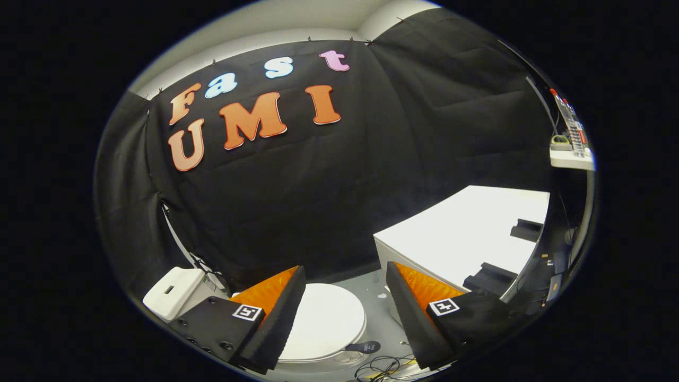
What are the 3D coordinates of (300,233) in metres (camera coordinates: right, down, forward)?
(-0.270, 0.251, 1.023)

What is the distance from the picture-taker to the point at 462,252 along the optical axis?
26.0 centimetres

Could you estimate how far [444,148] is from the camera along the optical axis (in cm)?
85.5

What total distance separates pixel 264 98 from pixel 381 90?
2.518 ft

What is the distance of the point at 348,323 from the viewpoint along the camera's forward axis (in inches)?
13.01

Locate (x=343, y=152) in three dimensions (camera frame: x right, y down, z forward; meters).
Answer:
(-0.007, -0.310, 0.988)

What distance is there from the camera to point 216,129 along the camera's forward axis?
2.440 feet

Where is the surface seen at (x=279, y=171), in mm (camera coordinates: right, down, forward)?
(-362, -170, 916)

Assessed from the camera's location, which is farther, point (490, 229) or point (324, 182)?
point (324, 182)

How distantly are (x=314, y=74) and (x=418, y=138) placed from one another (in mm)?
857

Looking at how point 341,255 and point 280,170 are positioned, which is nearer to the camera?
point 280,170

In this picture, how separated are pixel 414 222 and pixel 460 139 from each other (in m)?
0.68

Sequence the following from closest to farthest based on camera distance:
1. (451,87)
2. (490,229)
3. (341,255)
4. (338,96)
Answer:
(490,229) → (451,87) → (338,96) → (341,255)

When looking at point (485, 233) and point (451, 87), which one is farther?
point (451, 87)

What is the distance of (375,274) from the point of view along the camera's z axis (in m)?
1.11

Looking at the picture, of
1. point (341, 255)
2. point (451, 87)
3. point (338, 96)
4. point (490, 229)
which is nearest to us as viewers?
point (490, 229)

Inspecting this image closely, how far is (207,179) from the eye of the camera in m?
0.79

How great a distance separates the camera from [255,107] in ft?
2.61

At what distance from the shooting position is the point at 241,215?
90.8 centimetres

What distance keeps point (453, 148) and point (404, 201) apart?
513 millimetres

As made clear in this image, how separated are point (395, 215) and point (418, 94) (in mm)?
950

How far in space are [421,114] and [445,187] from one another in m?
0.54

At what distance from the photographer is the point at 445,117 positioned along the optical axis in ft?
2.52
